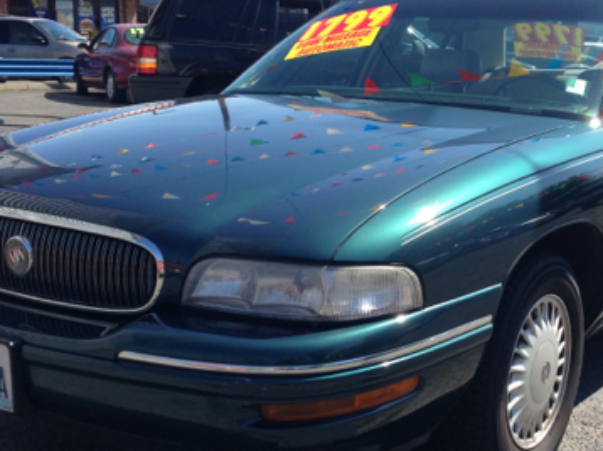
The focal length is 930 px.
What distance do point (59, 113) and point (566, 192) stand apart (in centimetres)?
1308

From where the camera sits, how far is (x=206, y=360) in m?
2.20

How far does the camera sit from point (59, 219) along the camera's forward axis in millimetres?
2514

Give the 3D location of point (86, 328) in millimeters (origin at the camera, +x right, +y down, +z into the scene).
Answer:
(-548, 265, 2418)

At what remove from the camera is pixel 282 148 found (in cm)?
286

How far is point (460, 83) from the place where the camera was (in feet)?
11.9

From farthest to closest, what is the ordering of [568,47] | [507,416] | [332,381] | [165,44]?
[165,44] > [568,47] > [507,416] > [332,381]

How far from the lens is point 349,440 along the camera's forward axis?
2.27 m

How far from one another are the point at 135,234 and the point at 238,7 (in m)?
9.17

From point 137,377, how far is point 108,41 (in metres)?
16.0

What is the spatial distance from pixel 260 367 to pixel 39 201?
0.86 metres

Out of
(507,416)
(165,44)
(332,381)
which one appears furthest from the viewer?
(165,44)

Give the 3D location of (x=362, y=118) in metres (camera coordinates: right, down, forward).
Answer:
(0.22, -0.38, 3.27)

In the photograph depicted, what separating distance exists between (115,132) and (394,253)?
4.37 ft

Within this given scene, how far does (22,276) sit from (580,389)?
2.36 m

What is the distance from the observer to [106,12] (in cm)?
3173

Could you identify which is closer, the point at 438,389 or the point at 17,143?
the point at 438,389

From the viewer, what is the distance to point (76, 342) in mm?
2366

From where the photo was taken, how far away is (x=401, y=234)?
91.2 inches

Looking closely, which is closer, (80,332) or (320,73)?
(80,332)

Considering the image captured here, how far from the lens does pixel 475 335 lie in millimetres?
2496

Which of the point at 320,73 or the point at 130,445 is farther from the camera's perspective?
the point at 320,73

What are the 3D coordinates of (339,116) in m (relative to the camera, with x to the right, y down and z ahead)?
(0.14, -0.39, 3.31)
